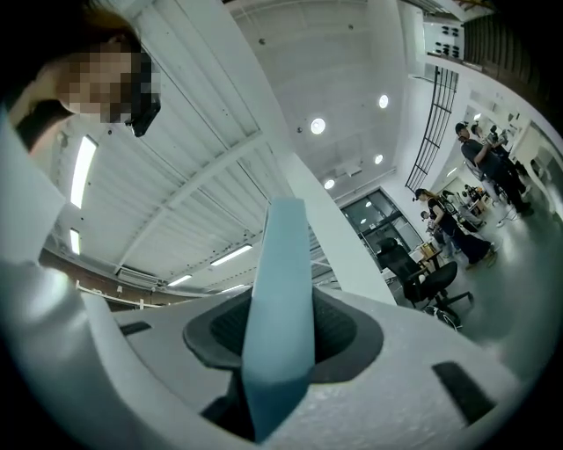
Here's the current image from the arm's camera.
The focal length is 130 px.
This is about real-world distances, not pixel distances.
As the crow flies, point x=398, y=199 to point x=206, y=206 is 8.047 m.
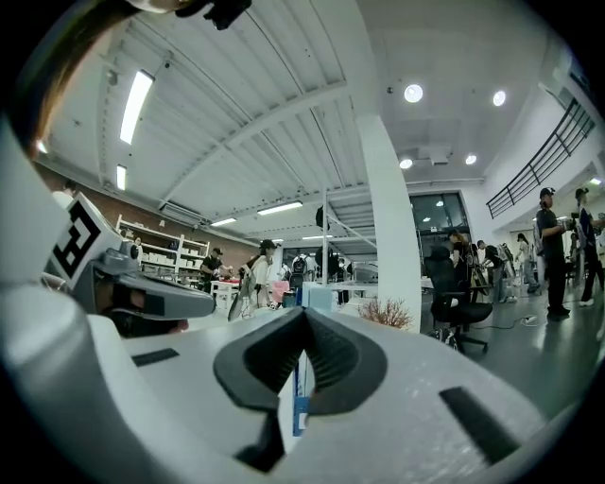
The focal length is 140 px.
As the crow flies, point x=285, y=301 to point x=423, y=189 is 7.233 m.
